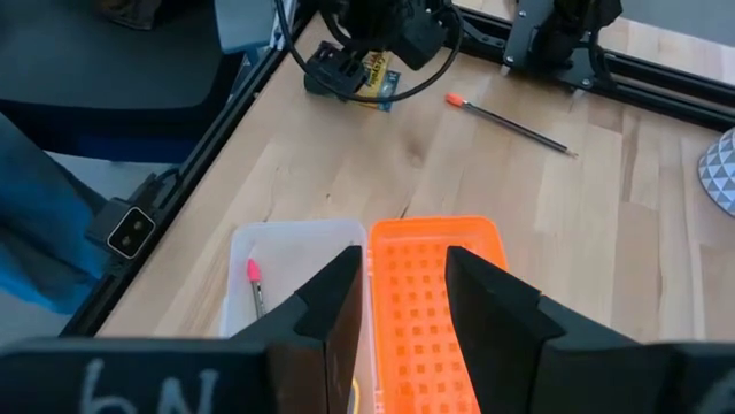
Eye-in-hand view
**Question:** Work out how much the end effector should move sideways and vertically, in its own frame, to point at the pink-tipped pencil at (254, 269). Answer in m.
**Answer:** 0.123 m to the left, 0.137 m down.

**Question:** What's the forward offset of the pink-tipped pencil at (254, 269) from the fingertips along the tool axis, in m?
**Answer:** 0.239 m.

